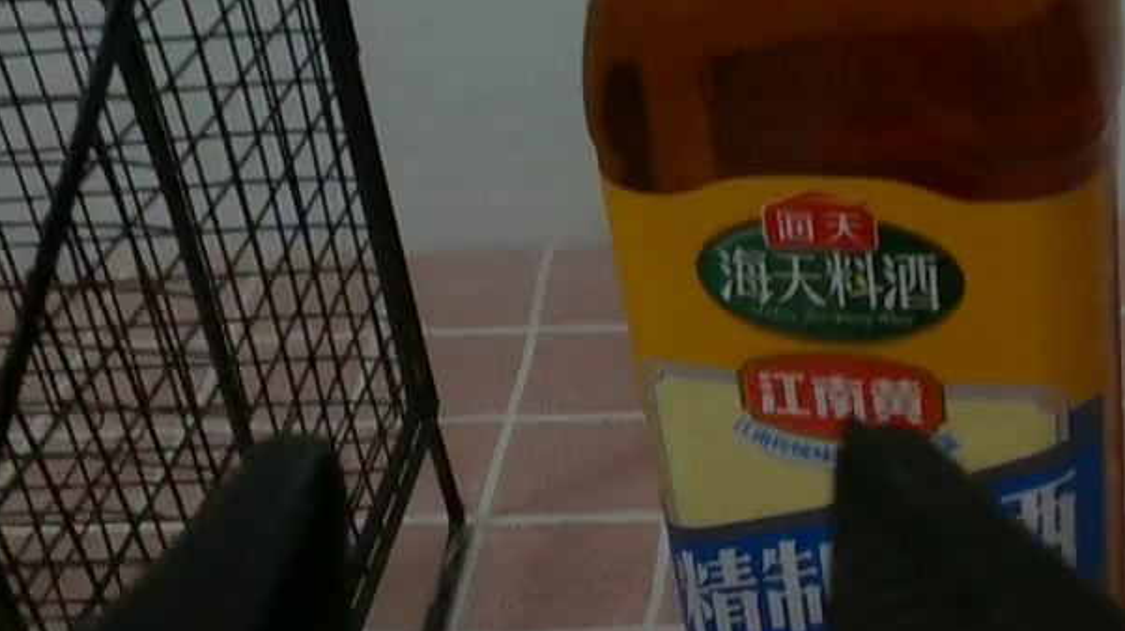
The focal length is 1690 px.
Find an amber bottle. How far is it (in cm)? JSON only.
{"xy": [858, 159], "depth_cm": 25.1}
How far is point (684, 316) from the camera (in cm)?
27.7
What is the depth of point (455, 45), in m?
0.525
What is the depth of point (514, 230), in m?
0.564
